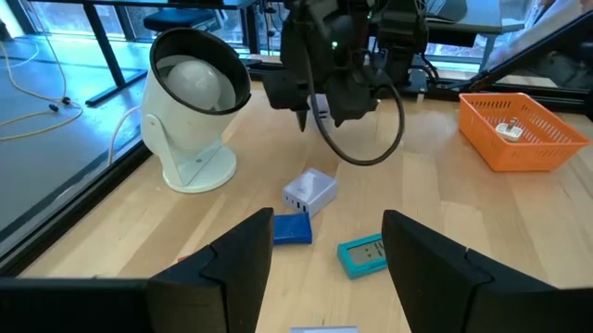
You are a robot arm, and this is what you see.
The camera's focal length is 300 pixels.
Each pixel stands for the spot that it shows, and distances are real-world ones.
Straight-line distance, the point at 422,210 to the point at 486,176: 5.1 inches.
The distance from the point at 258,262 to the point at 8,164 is 99.7 inches.
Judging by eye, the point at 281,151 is 18.7 inches from the camera.
